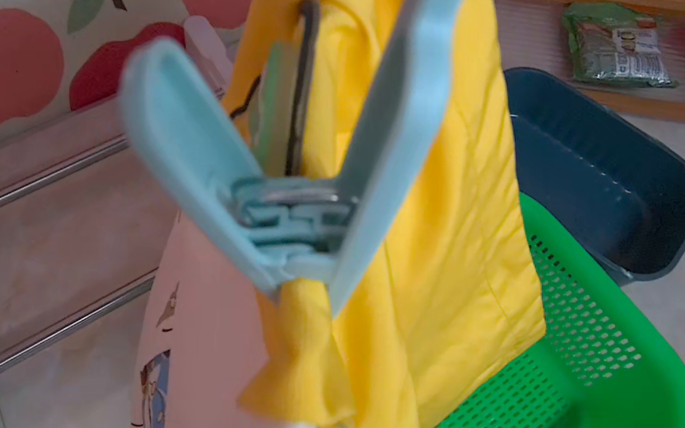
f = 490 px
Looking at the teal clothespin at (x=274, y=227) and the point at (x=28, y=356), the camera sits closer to the teal clothespin at (x=274, y=227).
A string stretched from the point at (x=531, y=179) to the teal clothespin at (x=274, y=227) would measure 585 millimetres.
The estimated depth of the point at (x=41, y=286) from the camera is 465 millimetres.
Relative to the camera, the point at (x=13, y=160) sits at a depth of 526 millimetres.
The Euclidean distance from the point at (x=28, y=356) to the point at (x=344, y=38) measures 472 millimetres.
